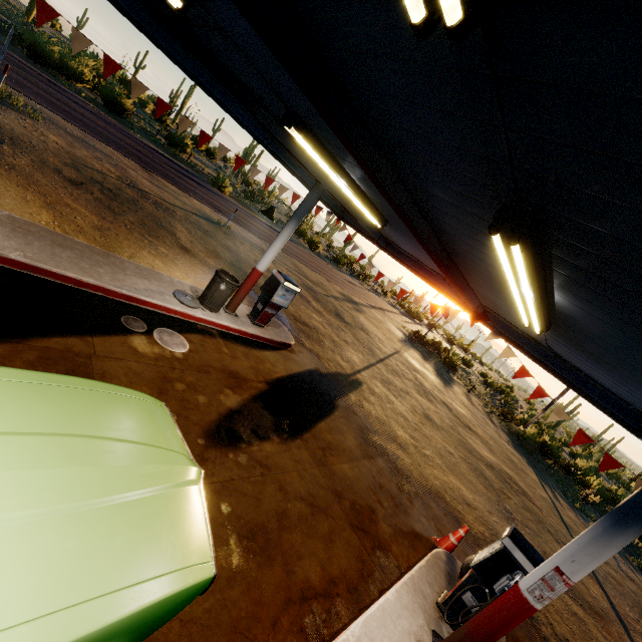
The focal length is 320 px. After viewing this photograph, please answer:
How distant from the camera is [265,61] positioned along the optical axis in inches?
140

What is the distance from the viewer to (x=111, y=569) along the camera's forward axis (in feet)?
6.30

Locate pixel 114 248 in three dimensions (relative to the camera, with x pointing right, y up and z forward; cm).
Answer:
(-473, 167, 736)

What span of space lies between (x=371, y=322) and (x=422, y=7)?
22.5 m

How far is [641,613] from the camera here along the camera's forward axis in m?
11.5

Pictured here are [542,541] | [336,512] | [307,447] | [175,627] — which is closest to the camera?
[175,627]

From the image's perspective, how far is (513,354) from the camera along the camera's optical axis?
23.3 feet

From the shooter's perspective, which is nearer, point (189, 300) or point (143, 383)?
point (143, 383)

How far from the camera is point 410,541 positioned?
5895mm

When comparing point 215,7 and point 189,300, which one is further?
point 189,300

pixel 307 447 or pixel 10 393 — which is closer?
pixel 10 393

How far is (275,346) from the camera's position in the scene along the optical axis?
29.8 ft

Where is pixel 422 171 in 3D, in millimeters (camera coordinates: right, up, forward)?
(966, 1423, 3047)

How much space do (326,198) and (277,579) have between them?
990 cm

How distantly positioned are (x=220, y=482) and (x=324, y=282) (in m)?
20.1

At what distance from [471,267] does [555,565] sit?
384 centimetres

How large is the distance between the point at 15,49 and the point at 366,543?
1107 inches

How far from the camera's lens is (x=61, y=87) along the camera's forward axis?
17.1m

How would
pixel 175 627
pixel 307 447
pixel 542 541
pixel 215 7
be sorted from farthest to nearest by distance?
1. pixel 542 541
2. pixel 307 447
3. pixel 215 7
4. pixel 175 627

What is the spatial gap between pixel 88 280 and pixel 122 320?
2.86 ft

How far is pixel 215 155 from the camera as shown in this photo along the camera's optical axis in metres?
43.9

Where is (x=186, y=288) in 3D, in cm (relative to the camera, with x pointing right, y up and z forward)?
(-326, 79, 775)

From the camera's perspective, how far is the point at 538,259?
2729 millimetres
